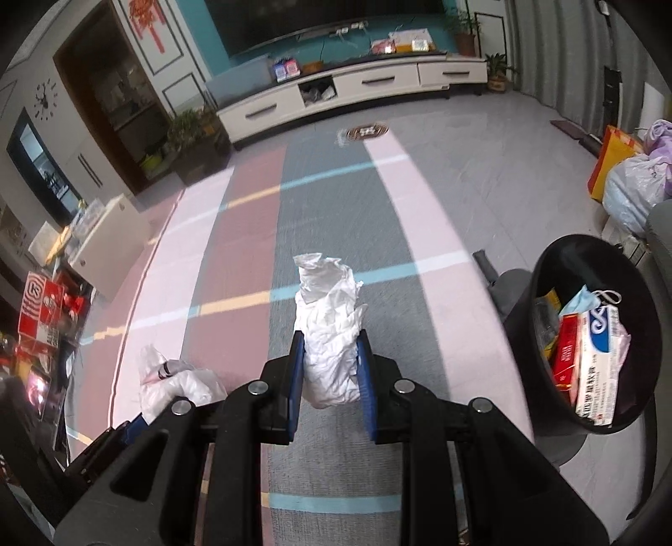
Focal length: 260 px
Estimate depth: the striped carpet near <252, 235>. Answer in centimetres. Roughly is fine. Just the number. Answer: 34
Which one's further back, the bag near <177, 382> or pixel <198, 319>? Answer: pixel <198, 319>
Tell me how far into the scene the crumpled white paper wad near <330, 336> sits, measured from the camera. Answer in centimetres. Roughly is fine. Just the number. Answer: 11
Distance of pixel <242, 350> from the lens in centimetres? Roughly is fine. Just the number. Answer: 24
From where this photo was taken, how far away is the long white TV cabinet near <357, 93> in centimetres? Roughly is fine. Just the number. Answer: 146
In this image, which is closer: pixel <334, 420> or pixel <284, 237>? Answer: pixel <334, 420>
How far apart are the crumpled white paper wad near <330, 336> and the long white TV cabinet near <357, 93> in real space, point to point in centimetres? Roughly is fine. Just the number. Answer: 185
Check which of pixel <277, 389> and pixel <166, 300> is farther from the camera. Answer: pixel <166, 300>
